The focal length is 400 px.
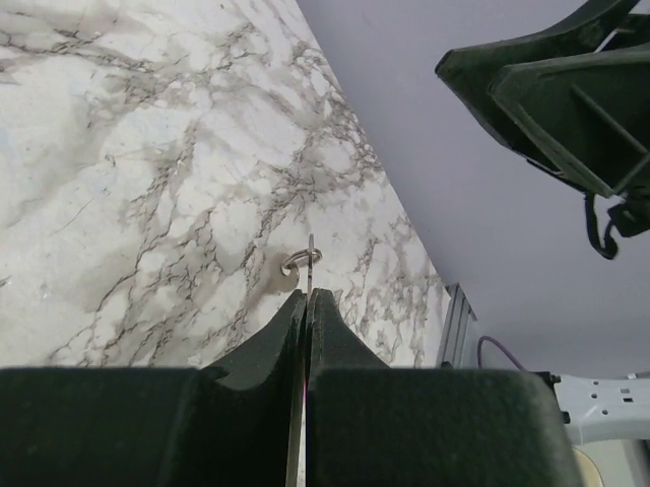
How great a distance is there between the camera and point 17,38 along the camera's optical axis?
0.24 m

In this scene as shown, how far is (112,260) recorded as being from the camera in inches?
9.57

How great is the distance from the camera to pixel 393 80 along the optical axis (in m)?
0.64

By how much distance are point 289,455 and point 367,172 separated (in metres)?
0.56

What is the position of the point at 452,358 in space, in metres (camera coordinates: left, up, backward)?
(-0.199, -0.177, -0.639)

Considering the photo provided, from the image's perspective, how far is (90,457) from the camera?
0.03 m

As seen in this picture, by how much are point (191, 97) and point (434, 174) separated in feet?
1.47

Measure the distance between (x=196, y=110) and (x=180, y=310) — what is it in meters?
0.18

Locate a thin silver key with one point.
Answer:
(310,265)

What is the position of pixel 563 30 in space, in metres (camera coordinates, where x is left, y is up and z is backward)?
(-0.123, 0.114, -0.206)

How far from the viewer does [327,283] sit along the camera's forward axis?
0.42m

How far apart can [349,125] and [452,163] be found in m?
0.19

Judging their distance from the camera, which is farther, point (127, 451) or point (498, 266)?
point (498, 266)

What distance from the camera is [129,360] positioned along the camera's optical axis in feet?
0.76

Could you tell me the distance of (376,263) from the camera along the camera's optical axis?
0.53 meters

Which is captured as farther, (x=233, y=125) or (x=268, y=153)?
(x=268, y=153)

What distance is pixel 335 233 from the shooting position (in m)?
0.47

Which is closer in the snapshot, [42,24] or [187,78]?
[42,24]
